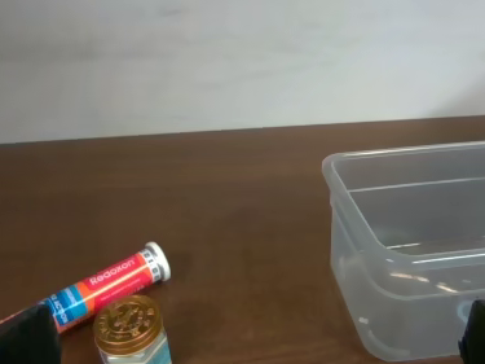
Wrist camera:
How far is the orange tube @ (x=102, y=285) from my fingertips, in inches? 9.9
How far is the small gold-lidded jar @ (x=132, y=343) from the end of the gripper fingers, in inches? 6.9
